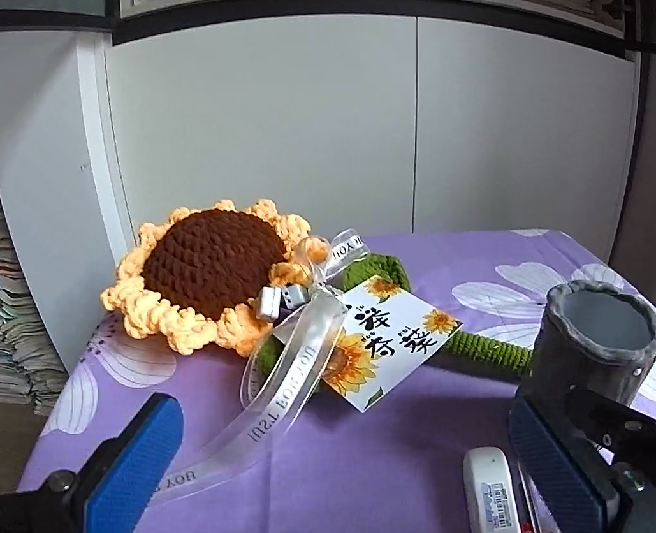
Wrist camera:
In this picture, how far from the camera is pixel column 63, row 115, in inches?
19.1
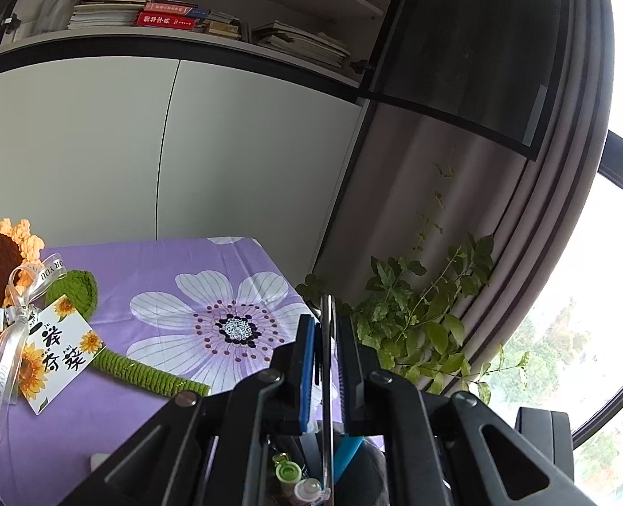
In this picture, how far from the camera is pixel column 123, row 306, in inches?
10.4
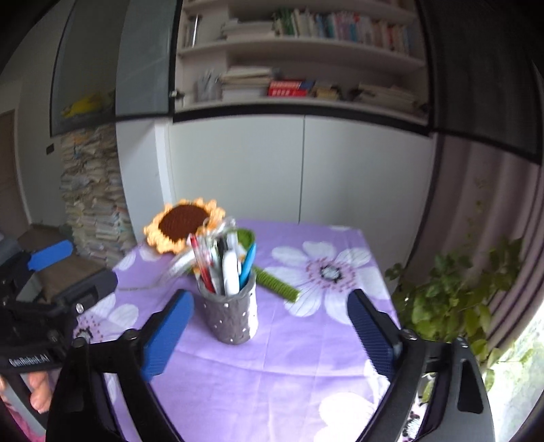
In this picture, how far from the camera is pixel column 193, row 134, in inches?
27.0
